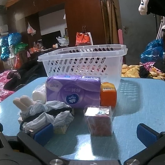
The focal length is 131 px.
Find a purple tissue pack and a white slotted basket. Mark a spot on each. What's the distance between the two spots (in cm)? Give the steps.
Purple tissue pack: at (72, 91), depth ≈ 26.9 cm
White slotted basket: at (85, 63), depth ≈ 36.2 cm
Difference in the image plane ≈ 8.2 cm
Depth difference = 36.2 - 26.9 = 9.3 cm
Distance = √(difference in the image plane² + depth difference²) = √(8.2² + 9.3²) = 12.4 cm
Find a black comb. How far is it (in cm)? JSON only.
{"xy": [48, 112], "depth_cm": 22.7}
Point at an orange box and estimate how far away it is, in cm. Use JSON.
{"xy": [108, 94], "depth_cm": 30.0}
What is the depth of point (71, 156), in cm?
20.1
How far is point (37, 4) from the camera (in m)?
2.302
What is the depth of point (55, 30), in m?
2.926
